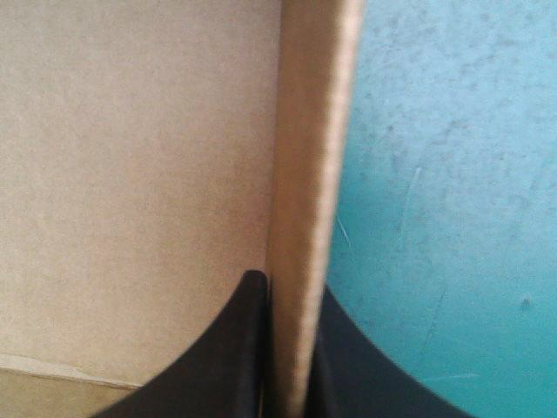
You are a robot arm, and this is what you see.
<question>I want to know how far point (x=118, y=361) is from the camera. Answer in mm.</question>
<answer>181</answer>
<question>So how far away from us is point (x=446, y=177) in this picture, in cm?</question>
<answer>16.1</answer>
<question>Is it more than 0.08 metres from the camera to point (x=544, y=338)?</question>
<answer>Yes.</answer>
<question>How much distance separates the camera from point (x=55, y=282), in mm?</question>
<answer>177</answer>
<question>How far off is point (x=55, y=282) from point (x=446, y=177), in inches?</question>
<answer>6.3</answer>
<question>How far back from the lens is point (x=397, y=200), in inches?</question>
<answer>6.5</answer>
